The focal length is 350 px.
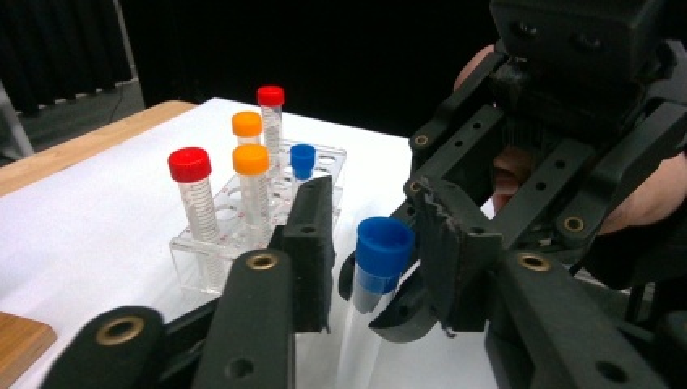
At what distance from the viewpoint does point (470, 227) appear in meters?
0.069

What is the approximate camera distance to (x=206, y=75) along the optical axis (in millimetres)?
1340

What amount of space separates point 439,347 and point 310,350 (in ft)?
0.297

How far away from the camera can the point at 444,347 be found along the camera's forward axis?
0.804ft

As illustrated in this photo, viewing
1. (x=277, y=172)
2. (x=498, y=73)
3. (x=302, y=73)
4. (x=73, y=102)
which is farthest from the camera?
(x=73, y=102)

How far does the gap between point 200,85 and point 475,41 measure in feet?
3.469

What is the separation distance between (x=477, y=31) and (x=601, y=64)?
77.7 cm

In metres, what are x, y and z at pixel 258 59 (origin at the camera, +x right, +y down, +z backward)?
(-0.274, -0.444, -1.150)

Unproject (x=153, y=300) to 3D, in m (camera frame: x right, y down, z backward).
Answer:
(-0.140, 0.079, -0.259)

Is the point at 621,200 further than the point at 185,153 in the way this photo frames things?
No

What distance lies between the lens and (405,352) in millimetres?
240

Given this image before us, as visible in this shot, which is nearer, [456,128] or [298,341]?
[456,128]

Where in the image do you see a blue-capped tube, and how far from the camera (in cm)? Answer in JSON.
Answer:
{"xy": [381, 261], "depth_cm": 10.0}

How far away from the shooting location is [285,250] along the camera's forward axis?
0.074 meters

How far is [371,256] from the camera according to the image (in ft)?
0.329

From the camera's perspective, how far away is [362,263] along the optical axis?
0.340 ft

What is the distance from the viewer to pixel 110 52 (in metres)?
2.140

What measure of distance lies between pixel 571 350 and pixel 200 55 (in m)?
1.480
